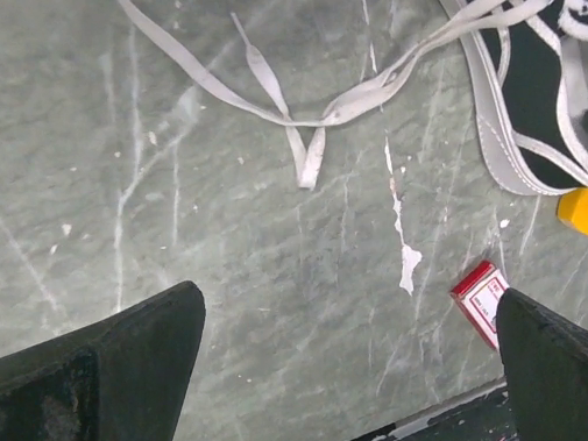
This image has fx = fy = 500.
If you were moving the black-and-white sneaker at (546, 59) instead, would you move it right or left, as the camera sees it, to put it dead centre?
Left.
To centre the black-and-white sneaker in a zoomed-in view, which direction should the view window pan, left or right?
Right.
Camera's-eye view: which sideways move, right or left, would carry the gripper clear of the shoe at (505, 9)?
Left.
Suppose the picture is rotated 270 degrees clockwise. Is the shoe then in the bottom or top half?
Top.
